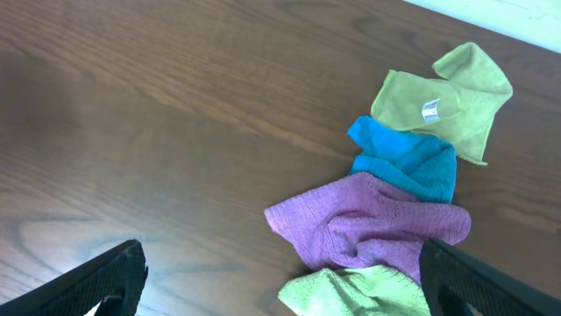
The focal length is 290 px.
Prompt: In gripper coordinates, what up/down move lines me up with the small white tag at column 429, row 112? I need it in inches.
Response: 1.7 in down

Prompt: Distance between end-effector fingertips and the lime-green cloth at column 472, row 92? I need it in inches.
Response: ~17.6 in

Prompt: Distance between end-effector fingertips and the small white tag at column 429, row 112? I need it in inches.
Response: ~15.9 in

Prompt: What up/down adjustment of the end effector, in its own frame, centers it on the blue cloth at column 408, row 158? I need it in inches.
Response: 4.0 in down

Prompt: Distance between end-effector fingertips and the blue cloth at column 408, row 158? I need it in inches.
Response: ~14.6 in

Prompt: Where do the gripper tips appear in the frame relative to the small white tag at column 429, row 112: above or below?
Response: below

